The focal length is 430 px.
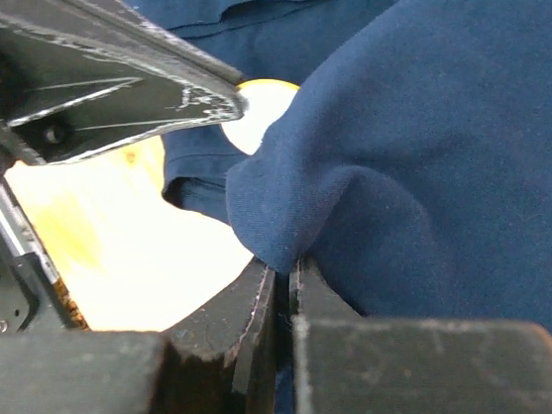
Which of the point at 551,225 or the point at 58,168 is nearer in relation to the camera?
the point at 551,225

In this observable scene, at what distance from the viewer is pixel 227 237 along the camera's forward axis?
0.278 meters

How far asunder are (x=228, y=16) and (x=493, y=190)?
8.02 inches

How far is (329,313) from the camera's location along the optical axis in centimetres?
8.6

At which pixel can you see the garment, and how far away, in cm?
(483, 146), 14.3 cm

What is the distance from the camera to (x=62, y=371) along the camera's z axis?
0.033m

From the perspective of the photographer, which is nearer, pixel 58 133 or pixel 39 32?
pixel 39 32

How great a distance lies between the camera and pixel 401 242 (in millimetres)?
130

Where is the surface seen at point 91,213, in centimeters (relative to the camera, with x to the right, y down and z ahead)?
(-14.3, 0.5, 34.1)

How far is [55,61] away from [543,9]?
17.6cm

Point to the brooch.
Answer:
[263,116]

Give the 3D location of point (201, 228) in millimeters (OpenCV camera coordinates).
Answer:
(-49, 14, 289)

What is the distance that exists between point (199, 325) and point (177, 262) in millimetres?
222

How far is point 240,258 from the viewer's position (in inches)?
10.69

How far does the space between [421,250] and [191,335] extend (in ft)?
0.275

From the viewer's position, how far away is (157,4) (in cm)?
28.7

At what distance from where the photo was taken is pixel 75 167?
355 mm

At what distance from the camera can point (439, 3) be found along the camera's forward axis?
14.4 cm

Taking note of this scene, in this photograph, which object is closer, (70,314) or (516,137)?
(516,137)
